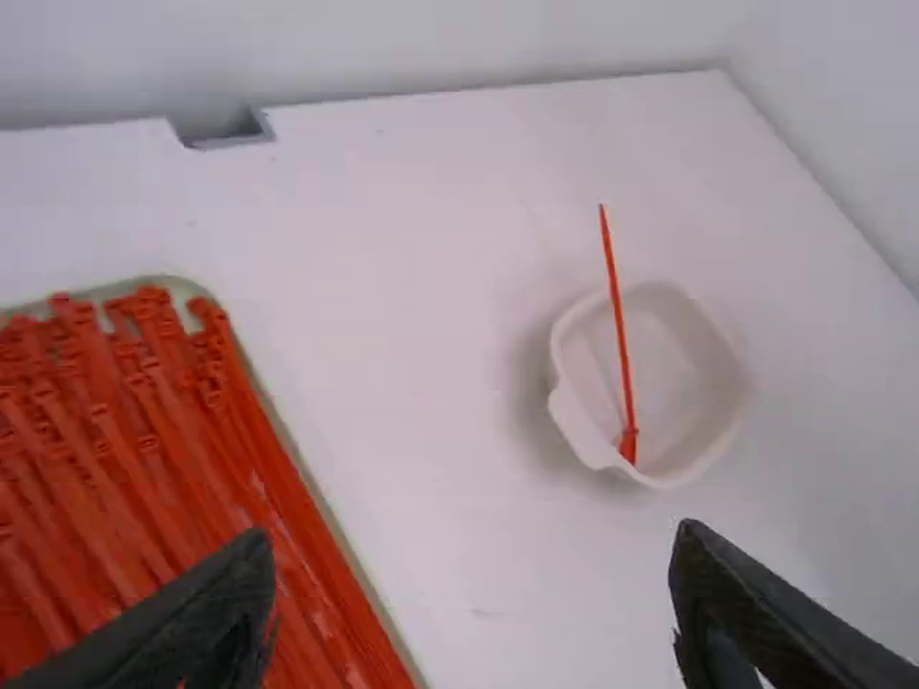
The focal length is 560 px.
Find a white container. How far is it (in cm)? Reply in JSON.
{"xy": [691, 381], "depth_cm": 48.1}
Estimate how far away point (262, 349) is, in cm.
32.9
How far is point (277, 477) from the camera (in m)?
0.290
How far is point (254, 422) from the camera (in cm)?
29.7
